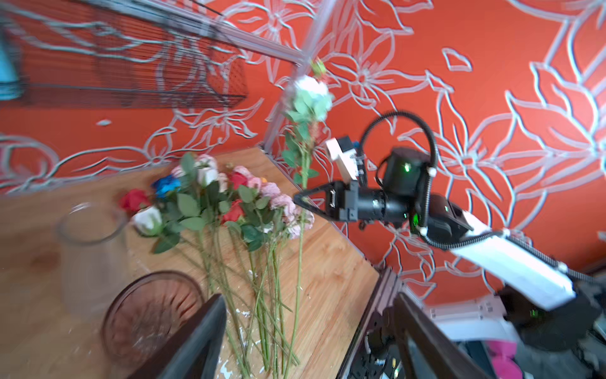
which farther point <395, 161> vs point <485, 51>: Point <485, 51>
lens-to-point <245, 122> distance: 840 millimetres
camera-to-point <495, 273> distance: 346 millimetres
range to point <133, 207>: 489 millimetres
